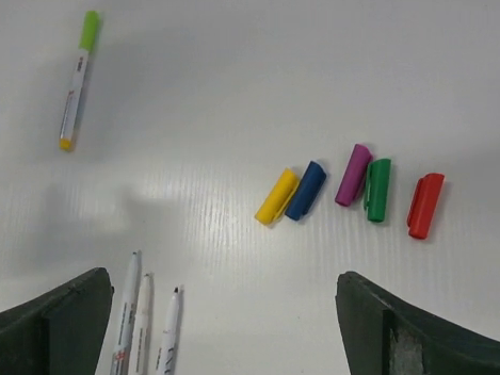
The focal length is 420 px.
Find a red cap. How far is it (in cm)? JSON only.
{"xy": [426, 195], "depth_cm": 25.8}
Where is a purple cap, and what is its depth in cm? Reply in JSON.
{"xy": [353, 179], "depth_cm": 27.7}
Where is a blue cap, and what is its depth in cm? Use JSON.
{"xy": [315, 176], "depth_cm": 28.6}
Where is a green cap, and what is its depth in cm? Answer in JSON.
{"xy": [90, 29], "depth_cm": 39.7}
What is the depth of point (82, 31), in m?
0.40
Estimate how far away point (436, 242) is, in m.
0.26
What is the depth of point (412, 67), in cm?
29.0
